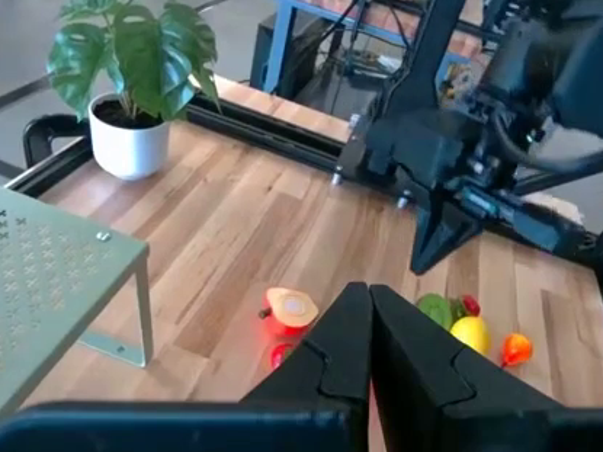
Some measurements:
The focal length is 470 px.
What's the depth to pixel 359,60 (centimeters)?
294.8 cm

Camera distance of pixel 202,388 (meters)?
0.430 m

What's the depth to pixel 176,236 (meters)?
0.573 m

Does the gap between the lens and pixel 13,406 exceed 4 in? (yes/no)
yes

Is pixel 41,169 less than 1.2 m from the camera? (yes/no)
yes

